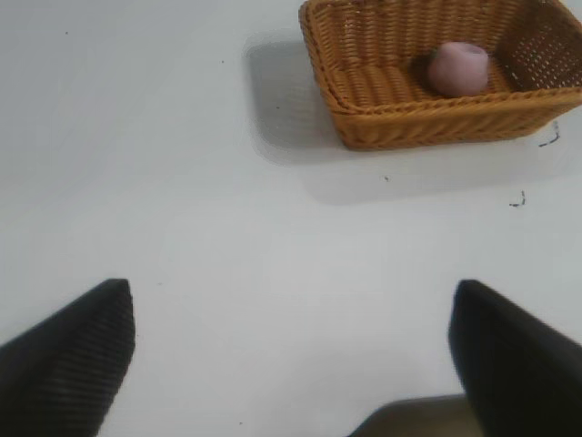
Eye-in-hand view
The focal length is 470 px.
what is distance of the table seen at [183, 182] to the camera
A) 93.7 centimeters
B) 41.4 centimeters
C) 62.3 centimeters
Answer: B)
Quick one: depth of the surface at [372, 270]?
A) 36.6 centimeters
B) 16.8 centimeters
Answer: A)
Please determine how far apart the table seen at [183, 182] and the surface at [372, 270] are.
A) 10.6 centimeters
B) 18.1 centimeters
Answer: B)
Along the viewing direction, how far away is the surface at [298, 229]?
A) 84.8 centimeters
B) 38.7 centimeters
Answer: B)
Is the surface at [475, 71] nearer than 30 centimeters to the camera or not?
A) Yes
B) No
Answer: B)
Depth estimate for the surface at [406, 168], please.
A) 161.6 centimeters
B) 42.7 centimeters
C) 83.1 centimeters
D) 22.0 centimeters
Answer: B)
